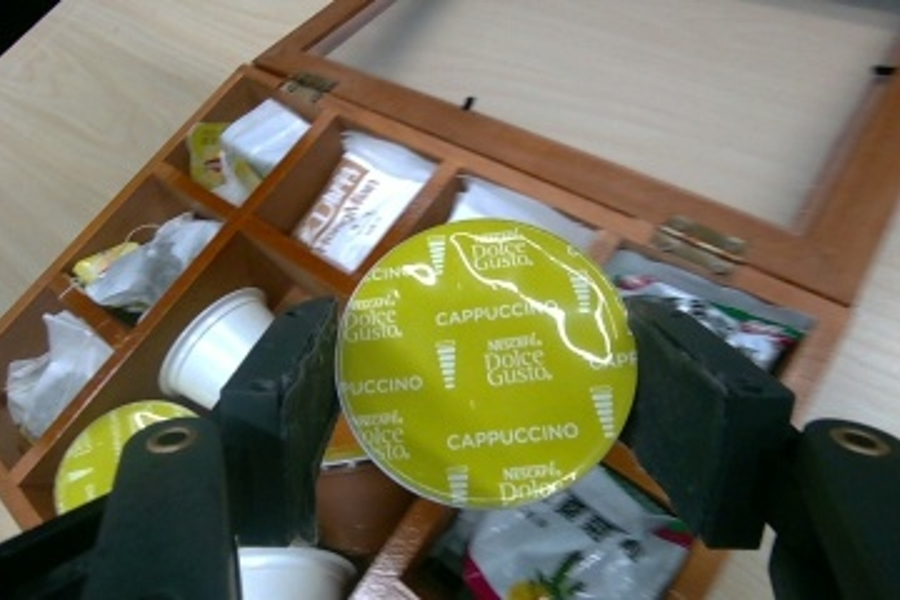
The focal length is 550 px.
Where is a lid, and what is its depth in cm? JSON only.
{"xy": [486, 343], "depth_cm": 8.8}
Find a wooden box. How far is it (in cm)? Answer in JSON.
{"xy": [796, 263], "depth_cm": 15.5}
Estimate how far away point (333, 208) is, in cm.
22.4
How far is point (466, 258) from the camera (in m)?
0.09
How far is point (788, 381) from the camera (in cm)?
14.1
